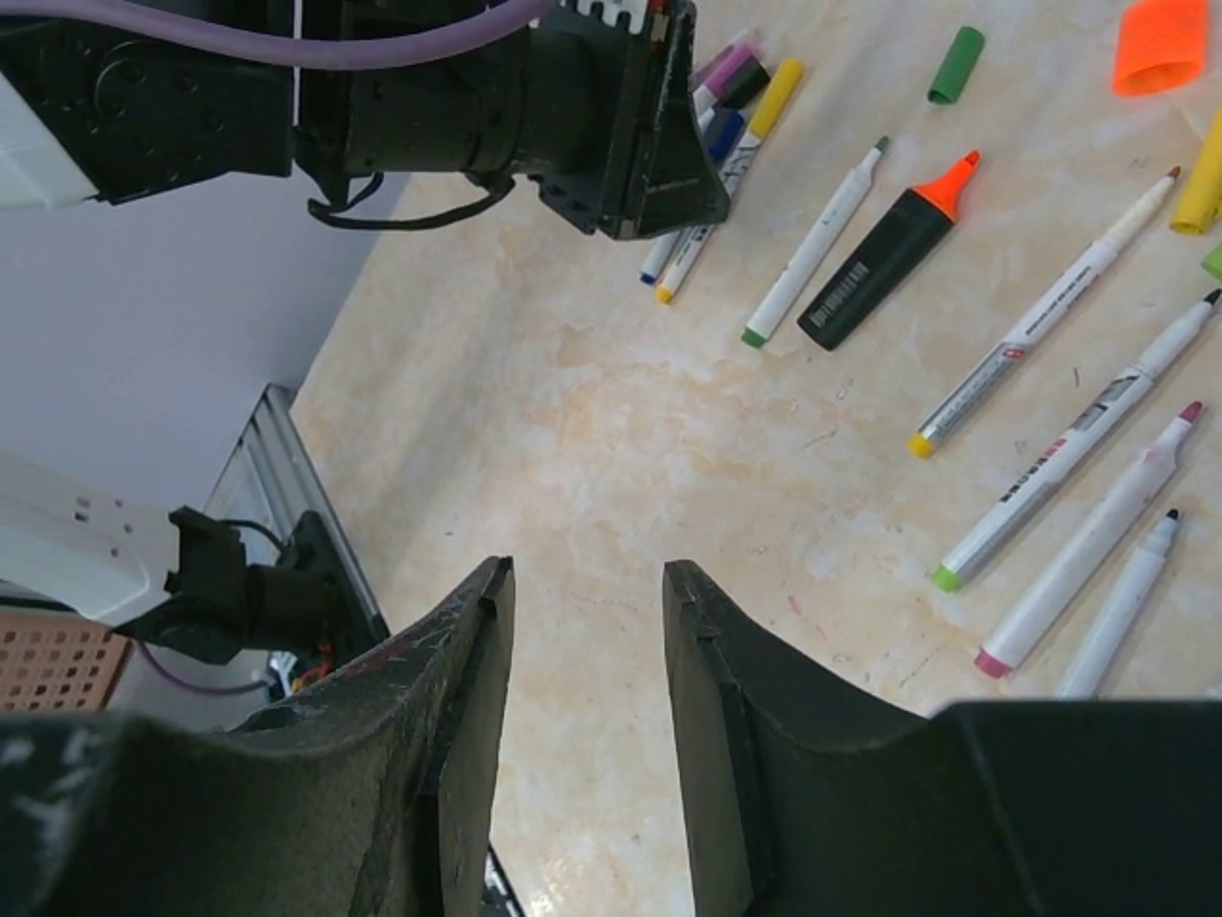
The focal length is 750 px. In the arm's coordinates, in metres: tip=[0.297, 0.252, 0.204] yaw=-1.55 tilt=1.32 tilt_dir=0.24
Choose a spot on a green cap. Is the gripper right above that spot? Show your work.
Green cap: at (957, 67)
Spot straight below the gripper: (926, 654)
Offset right in the picture ≈ 0.057 m
Offset up in the picture ≈ 0.245 m
Picture right, in the arm's axes = (cos(yaw), sin(yaw)) = (cos(-1.55), sin(-1.55)) = (0.021, -1.000)
Picture up, in the arm's axes = (-sin(yaw), cos(yaw)) = (1.000, 0.021)
Move = offset right × picture right + offset up × picture up = 0.057 × (0.021, -1.000) + 0.245 × (1.000, 0.021) = (0.246, -0.052) m
New position = tip + move = (0.297, 0.252) + (0.246, -0.052) = (0.543, 0.200) m
Length of the move = √(0.246² + (-0.052)²) = 0.251 m
Lined up (within 0.02 m)? 0.251 ≥ 0.02, so no
